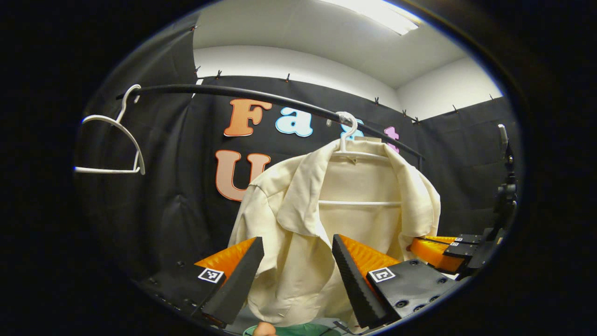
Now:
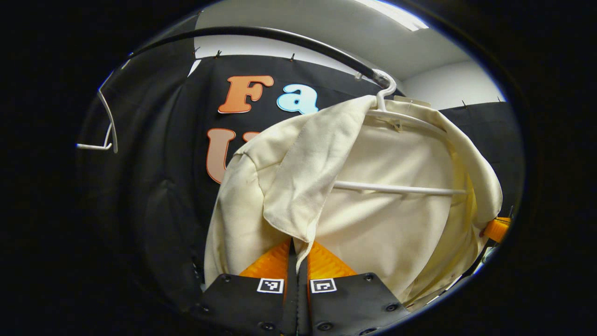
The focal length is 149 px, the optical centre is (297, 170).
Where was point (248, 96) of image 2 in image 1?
[250, 119]
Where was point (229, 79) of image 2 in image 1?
[232, 102]
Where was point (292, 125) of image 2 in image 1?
[285, 167]
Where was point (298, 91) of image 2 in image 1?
[294, 113]
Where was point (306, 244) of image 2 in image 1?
[291, 234]
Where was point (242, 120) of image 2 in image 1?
[246, 142]
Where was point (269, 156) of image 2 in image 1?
[273, 188]
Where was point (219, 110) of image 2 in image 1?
[225, 133]
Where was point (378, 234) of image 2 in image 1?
[342, 232]
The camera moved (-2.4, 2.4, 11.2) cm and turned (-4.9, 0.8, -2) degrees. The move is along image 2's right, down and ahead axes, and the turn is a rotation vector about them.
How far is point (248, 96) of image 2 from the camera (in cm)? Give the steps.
Same point in image 1: (250, 119)
Lens distortion: too large to triangulate
Estimated depth ≈ 70.6 cm
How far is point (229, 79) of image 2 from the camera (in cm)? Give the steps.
Same point in image 1: (232, 102)
Lens distortion: too large to triangulate
Estimated depth ≈ 68.0 cm
